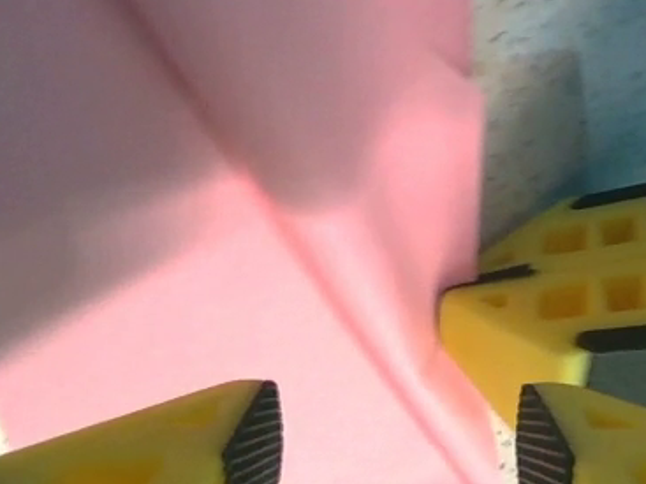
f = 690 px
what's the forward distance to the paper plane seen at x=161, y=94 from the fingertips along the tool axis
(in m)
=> around 0.027 meters
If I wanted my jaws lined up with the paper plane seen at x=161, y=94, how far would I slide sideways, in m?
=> 0.036 meters left
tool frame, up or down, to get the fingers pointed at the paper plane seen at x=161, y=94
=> up
